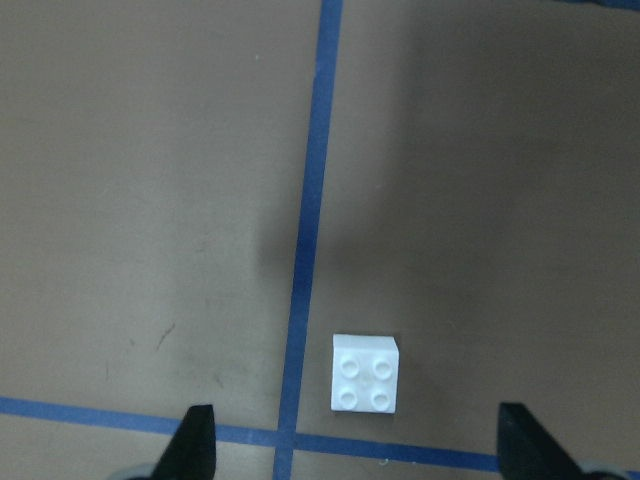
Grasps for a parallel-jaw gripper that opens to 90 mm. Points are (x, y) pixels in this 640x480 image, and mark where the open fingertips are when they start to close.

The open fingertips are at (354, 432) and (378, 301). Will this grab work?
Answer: Yes

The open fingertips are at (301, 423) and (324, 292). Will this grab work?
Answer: No

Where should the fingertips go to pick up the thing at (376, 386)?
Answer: [[310, 366], [415, 370]]

